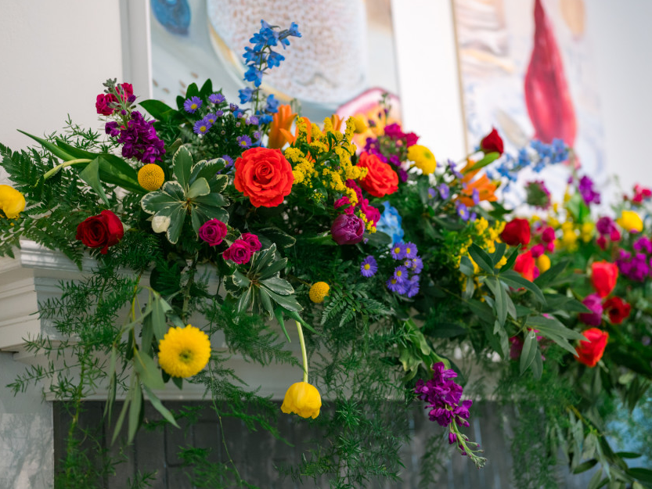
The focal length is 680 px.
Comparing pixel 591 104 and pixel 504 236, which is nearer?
pixel 504 236

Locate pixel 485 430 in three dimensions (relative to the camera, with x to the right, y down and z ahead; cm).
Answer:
(42, 49, 180)

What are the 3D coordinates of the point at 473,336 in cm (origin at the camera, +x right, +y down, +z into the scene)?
(28, 18, 129)

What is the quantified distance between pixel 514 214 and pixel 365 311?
1.10 meters

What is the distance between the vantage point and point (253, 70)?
1.09 meters

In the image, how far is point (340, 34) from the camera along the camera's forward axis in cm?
170

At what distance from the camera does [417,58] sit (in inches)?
75.8

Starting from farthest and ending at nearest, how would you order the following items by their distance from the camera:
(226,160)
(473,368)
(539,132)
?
(539,132)
(473,368)
(226,160)

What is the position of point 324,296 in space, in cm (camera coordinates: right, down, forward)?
(0, 8, 100)

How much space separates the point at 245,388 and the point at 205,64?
0.68 m

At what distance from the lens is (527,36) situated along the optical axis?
2.34 m

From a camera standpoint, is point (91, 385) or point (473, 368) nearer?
point (91, 385)

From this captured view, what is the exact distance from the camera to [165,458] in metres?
1.16

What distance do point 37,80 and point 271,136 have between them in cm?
40

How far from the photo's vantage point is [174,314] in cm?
86

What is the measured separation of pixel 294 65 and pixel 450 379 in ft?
2.81

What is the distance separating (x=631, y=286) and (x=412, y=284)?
97 cm

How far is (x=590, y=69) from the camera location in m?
2.61

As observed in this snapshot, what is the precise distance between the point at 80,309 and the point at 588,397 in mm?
1116

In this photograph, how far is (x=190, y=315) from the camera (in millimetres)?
971

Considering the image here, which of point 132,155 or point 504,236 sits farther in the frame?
point 504,236

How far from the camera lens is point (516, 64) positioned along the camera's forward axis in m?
2.26

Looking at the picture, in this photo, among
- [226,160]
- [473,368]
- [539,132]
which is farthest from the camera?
[539,132]
